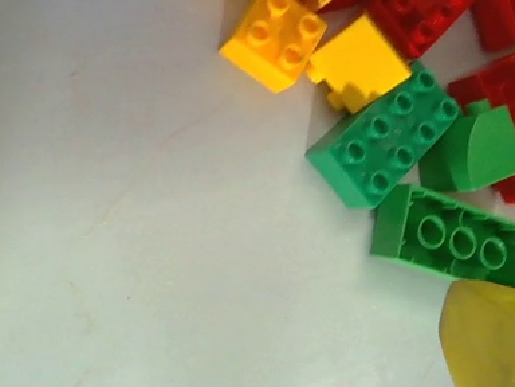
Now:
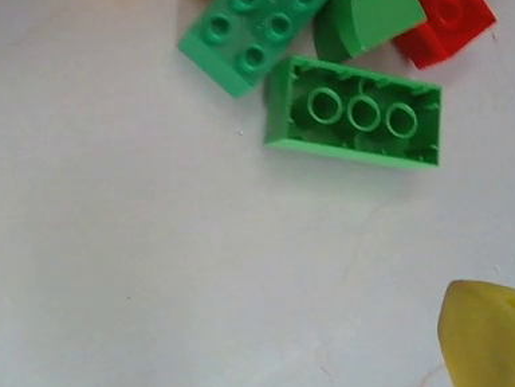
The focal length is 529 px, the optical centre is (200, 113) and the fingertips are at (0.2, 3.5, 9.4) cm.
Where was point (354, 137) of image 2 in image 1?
[451, 263]
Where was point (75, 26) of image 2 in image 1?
[225, 127]
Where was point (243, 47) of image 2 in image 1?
[371, 172]
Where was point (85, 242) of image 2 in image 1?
[208, 321]
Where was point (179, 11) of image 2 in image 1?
[310, 124]
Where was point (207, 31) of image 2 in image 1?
[344, 154]
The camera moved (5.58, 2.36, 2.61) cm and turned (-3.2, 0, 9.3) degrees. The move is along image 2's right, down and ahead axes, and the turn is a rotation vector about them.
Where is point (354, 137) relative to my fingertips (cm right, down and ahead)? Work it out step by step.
Match in image 1: (451, 263)
Lens distortion: small
Without the rotation = (451, 263) rotated by (3.2, 0, -9.3) degrees = (466, 190)
Shift in x = 466 - 354 = 112 px
Pixels from centre = 466 - 200 = 266 px
Depth = (focal length * move right - pixels from centre * move ahead) / shift = (529 * 5.58 - 266 * 2.61) / 112 = (2951.82 - 694.26) / 112 = 2257.56 / 112 = 20.2 cm
Right of the camera = (x - centre x) * depth / focal length = (354 - 200) * 20.2 / 529 = 5.9 cm
Down from the camera = (y - centre y) * depth / focal length = (137 - 113) * 20.2 / 529 = 0.9 cm
From the fingertips = (right, down, depth) - fingertips = (5.9, 0.9, 20.2) - (0.2, 3.5, 9.4) = (5.7, -2.6, 10.8) cm
Between the fingers? no
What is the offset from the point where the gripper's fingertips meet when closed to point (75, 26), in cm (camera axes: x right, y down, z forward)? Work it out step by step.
Match in image 1: (225, 127)
Lens distortion: small
Without the rotation = (225, 127) rotated by (3.2, 0, -9.3) degrees = (225, 93)
Shift in x = 225 - 75 = 150 px
Pixels from centre = 225 - 200 = 25 px
Depth = (focal length * move right - pixels from centre * move ahead) / shift = (529 * 5.58 - 25 * 2.61) / 150 = (2951.82 - 65.25) / 150 = 2886.57 / 150 = 19.2 cm
Right of the camera = (x - centre x) * depth / focal length = (75 - 200) * 19.2 / 529 = -4.5 cm
Down from the camera = (y - centre y) * depth / focal length = (26 - 113) * 19.2 / 529 = -3.2 cm
From the fingertips = (right, down, depth) - fingertips = (-4.5, -3.2, 19.2) - (0.2, 3.5, 9.4) = (-4.7, -6.7, 9.8) cm
Between the fingers? no
